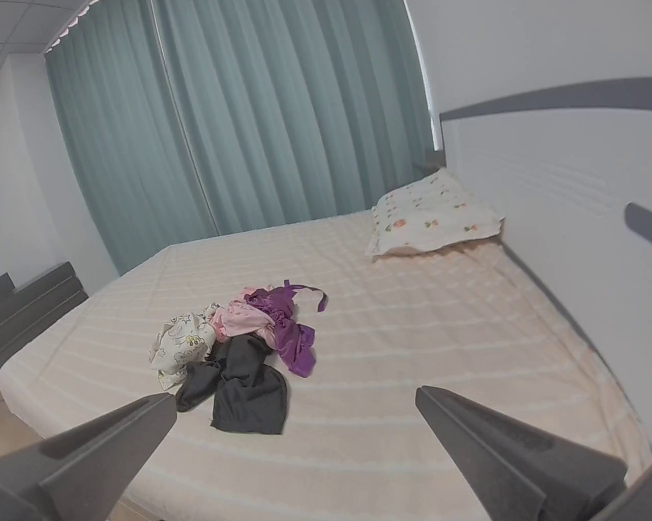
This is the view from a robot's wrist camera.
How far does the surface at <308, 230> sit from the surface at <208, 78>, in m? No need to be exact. 1.37 meters
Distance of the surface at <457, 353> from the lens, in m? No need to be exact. 0.48 meters
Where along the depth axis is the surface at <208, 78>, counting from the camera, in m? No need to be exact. 1.53 meters
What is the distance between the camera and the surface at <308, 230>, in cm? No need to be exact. 140 centimeters
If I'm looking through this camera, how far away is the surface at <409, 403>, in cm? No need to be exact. 40 centimeters
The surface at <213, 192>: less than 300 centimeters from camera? Yes
